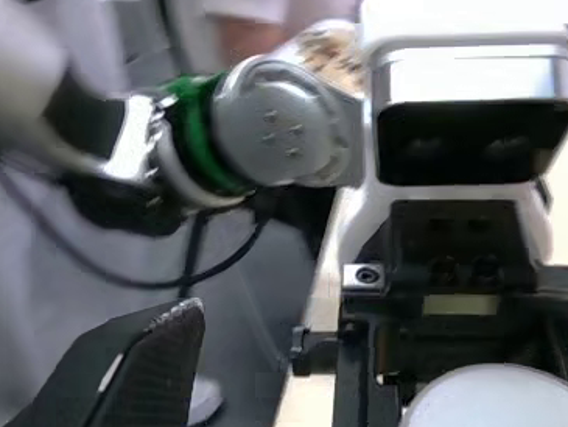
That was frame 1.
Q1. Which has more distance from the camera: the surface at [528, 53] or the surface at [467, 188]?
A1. surface at [467, 188]

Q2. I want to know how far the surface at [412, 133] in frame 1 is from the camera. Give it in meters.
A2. 0.120

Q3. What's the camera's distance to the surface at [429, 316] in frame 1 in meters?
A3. 0.142

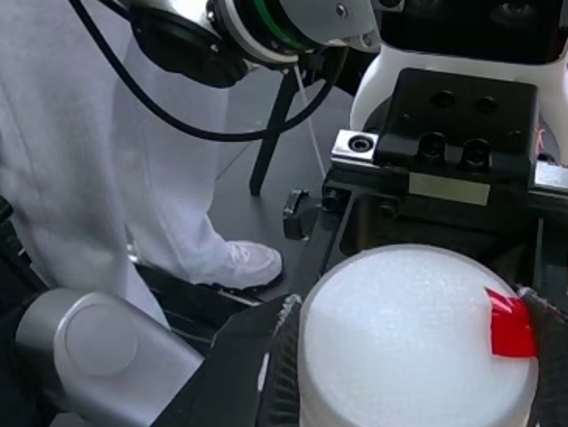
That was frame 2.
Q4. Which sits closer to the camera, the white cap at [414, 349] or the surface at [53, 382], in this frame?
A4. white cap at [414, 349]

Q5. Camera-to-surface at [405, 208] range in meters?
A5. 0.140

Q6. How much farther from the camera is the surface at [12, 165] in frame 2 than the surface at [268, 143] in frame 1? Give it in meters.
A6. 0.444

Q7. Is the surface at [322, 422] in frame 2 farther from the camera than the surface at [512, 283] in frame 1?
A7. No.

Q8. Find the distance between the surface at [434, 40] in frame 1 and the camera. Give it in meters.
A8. 0.115

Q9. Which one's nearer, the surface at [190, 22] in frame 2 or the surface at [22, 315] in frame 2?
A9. surface at [190, 22] in frame 2

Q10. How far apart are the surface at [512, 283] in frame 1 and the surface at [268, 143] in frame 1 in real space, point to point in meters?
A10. 0.171

